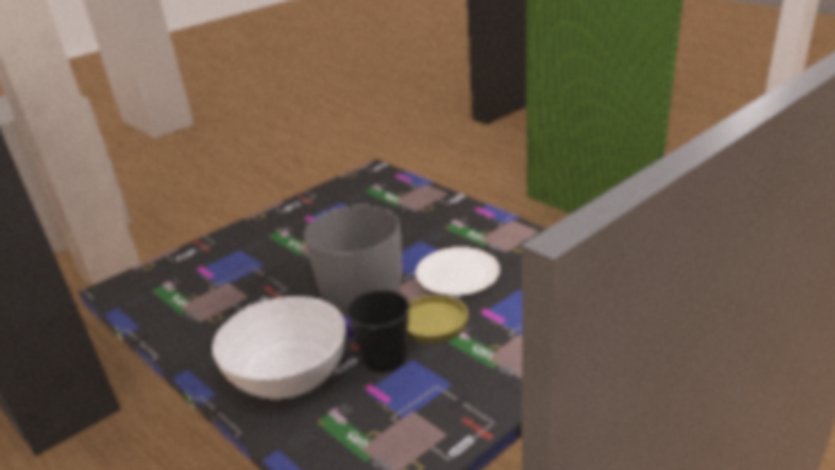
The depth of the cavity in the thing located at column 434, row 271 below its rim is 0.8 cm.
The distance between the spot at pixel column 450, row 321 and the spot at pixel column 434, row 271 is 14.1 cm.
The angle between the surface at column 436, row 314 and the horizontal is 2°.
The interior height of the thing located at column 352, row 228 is 10.7 cm.
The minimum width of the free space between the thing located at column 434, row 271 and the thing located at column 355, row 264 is 2.6 cm.
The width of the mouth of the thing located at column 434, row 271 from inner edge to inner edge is 12.7 cm.
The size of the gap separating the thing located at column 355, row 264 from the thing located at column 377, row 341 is 6.8 cm.
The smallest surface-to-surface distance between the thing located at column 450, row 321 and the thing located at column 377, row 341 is 1.8 cm.
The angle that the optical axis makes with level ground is 30°.
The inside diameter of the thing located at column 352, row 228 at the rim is 13.8 cm.
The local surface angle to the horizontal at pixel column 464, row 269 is 1°.
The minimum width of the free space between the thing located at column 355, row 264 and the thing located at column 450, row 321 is 3.7 cm.
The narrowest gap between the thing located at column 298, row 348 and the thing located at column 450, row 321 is 9.5 cm.
